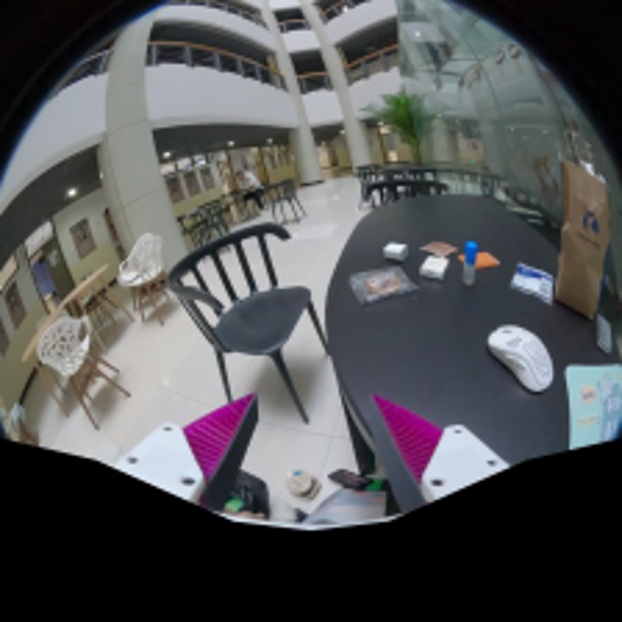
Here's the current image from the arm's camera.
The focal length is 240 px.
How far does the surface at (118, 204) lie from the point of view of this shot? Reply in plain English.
About 7.0ft from the camera.
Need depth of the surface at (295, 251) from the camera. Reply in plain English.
Close to 10.1ft.
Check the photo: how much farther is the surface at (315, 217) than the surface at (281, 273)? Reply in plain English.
by 5.5ft
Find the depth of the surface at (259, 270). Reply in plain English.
Looks like 9.3ft.
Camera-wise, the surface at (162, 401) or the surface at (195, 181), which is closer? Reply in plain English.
The surface at (162, 401) is closest.
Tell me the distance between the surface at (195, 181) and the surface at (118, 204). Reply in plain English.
Around 10.4ft, point to point.
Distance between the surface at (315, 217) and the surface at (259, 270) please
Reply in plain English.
The distance is about 6.8ft.
